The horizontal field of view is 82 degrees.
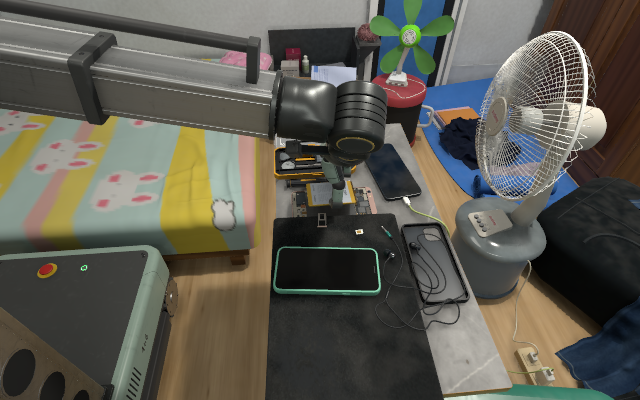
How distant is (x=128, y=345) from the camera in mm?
864

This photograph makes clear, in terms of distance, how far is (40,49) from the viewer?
378mm

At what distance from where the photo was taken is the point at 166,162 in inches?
51.26

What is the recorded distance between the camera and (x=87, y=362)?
0.83m

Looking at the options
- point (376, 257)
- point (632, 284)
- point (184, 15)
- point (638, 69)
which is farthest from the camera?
point (184, 15)

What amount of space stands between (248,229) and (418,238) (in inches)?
26.05

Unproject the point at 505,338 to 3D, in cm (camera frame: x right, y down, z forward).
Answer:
(57.7, 43.1, 113.8)

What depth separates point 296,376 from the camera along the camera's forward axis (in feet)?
1.48

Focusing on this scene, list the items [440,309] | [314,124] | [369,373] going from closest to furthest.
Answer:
[314,124]
[369,373]
[440,309]

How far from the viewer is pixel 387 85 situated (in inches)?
65.16

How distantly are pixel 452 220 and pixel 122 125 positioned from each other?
1.38 m

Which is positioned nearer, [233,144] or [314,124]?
[314,124]

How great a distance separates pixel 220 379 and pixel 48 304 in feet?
1.62

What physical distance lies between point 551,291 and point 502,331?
260mm

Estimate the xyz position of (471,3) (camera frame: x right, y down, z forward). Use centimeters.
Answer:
(76.5, -99.2, 184.5)

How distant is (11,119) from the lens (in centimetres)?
149.1

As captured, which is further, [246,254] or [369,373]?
[246,254]

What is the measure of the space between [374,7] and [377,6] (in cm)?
1.5

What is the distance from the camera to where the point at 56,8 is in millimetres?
368

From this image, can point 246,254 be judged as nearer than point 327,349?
No

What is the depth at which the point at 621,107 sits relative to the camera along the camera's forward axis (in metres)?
1.39

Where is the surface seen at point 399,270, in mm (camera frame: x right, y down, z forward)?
(121, 107, 555)

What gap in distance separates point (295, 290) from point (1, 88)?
418 millimetres
